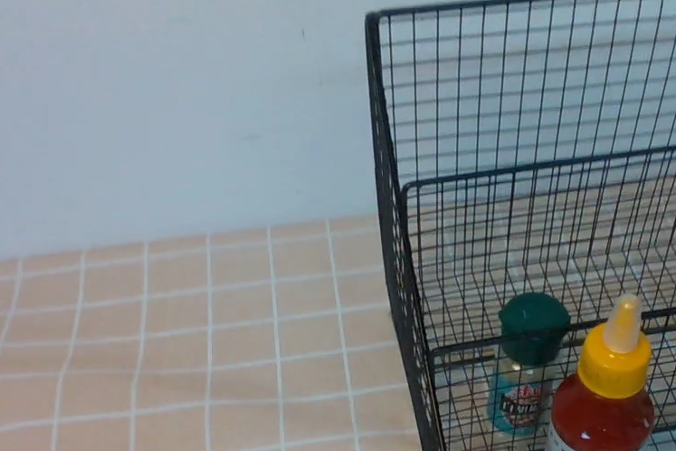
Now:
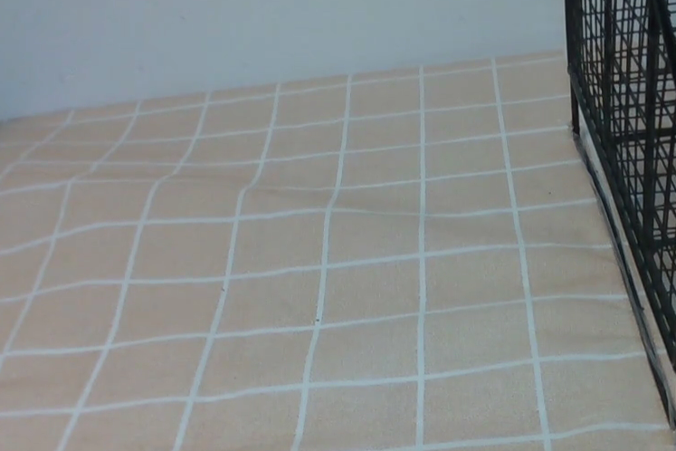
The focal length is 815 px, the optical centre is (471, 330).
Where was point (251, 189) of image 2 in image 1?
[139, 376]
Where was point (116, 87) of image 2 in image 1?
out of view
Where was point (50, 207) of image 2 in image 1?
out of view
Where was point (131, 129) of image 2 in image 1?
[19, 298]
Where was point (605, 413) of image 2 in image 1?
out of view
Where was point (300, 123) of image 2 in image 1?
[171, 294]
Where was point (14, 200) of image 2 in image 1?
out of view
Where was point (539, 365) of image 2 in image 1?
out of view
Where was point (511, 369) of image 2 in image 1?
out of view
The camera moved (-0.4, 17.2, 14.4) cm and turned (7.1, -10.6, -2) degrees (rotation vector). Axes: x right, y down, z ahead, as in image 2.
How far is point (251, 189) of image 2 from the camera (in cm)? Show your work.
In image 1: (139, 376)
Lens distortion: small
Without the rotation = (139, 376) rotated by (-7.1, 10.6, 2) degrees = (298, 465)
Disparity in y = 465 − 189 = 276 px
Pixels from centre = 465 − 330 = 135 px
Depth = (focal length × move down − pixels from centre × move ahead) ÷ disparity = (815 × 17.2 − 135 × 14.4) ÷ 276 = (14018 − 1944) ÷ 276 = 12074 ÷ 276 = 43.7 cm
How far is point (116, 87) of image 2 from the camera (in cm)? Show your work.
In image 1: out of view, so can't triangulate
Depth by eye ≈ 54.1 cm
